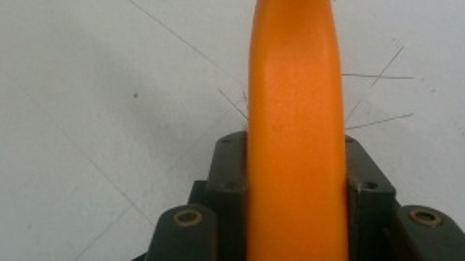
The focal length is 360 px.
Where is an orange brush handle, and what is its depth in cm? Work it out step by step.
Pixel: (298, 214)
Opposite edges: (248, 141), (344, 141)
Size in the image = 344 - 248 = 96 px
True size ≈ 2.2 cm
Distance from the camera = focal length · true size / size in the image = 360 · 2.2 / 96 = 8.3 cm
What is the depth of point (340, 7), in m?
0.236
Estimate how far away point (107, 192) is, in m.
0.193
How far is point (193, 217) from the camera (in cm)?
7.4
